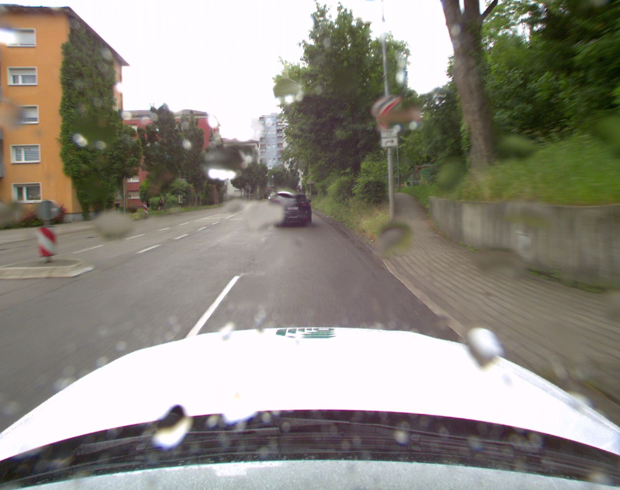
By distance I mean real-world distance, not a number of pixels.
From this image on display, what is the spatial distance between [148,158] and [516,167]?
109 ft

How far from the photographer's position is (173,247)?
410 inches

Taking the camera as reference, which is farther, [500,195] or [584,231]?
[500,195]

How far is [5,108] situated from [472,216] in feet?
102

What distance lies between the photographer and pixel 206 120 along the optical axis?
57.3 meters

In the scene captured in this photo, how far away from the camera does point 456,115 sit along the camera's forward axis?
9811 mm

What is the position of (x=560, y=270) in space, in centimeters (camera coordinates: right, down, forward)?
(369, 34, 550)

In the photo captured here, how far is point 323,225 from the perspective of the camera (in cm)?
1614

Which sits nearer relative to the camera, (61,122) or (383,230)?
(383,230)

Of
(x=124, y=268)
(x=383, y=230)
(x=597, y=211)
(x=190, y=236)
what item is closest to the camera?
(x=597, y=211)

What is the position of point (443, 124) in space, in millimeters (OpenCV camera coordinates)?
(3966, -3548, 10365)

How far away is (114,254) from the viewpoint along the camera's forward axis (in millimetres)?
8917

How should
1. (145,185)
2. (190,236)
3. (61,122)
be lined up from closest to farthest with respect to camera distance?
(190,236), (61,122), (145,185)

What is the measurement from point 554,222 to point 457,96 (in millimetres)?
4953

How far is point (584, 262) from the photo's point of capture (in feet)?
16.7

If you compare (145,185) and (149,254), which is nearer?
(149,254)

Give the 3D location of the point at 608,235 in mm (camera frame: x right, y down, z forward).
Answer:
(3811, -147, 4719)

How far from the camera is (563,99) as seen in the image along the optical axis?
9.08m

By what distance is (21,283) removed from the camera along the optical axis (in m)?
7.13

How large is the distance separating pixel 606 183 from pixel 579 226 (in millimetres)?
648

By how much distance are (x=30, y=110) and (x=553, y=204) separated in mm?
31587

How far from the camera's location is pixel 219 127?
220 feet

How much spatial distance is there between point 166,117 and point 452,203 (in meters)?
32.3
